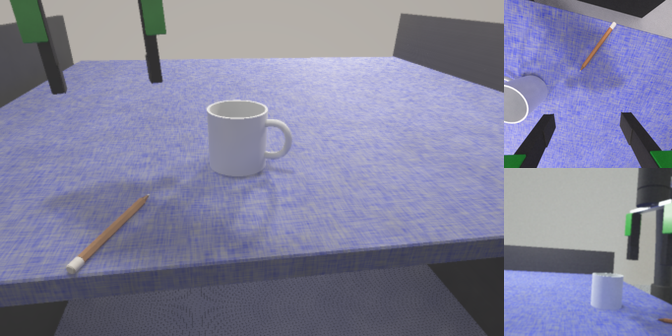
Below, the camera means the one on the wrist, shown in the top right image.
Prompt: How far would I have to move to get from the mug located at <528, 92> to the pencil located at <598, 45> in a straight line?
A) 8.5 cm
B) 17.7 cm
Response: B) 17.7 cm

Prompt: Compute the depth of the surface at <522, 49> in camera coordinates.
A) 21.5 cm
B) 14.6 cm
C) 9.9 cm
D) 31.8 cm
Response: A) 21.5 cm

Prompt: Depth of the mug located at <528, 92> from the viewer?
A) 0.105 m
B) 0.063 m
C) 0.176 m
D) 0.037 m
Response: C) 0.176 m

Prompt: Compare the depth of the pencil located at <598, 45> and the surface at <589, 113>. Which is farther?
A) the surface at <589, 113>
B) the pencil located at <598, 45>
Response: A) the surface at <589, 113>

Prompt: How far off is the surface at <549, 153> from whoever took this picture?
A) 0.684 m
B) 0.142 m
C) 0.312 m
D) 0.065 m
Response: C) 0.312 m

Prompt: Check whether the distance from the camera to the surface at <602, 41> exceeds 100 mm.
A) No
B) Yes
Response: B) Yes

